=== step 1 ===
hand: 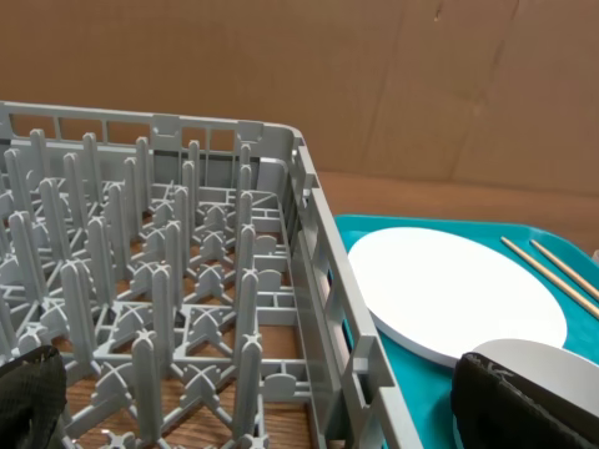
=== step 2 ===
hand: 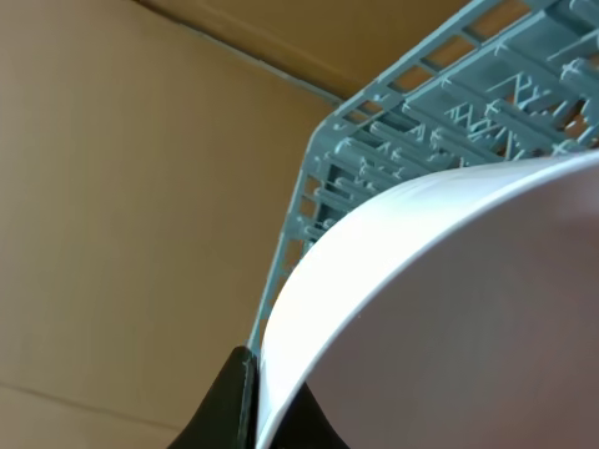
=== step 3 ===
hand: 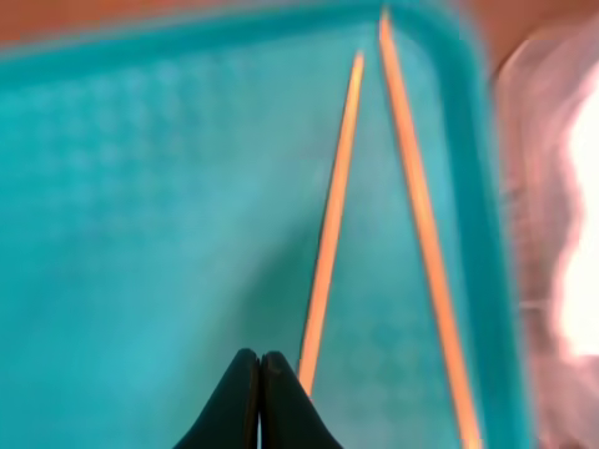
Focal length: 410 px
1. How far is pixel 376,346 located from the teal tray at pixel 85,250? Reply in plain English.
About 5.9 inches, straight-line.
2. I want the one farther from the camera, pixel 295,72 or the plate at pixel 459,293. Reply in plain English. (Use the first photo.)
I think pixel 295,72.
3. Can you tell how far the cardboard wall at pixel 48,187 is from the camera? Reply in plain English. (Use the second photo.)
About 22.9 inches from the camera.
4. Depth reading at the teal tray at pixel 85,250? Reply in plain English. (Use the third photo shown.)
7.7 inches.
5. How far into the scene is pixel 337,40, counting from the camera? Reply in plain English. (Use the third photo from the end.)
Estimated at 20.9 inches.
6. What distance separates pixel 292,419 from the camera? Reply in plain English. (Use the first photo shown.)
That's 10.3 inches.
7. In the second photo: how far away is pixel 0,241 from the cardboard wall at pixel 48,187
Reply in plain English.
About 4.0 inches, straight-line.
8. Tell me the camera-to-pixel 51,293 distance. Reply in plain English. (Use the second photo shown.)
I'd estimate 22.3 inches.
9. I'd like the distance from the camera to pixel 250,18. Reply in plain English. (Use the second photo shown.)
Maybe 24.4 inches.
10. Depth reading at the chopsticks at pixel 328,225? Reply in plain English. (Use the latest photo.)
I'd estimate 7.6 inches.
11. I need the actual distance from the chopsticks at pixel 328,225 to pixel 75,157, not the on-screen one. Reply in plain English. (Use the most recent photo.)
~5.2 inches
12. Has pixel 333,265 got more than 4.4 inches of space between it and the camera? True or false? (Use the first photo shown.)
true
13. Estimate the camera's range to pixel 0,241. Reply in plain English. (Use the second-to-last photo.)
21.5 inches from the camera.
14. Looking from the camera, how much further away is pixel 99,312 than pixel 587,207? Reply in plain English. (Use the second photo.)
Just about 19.3 inches.
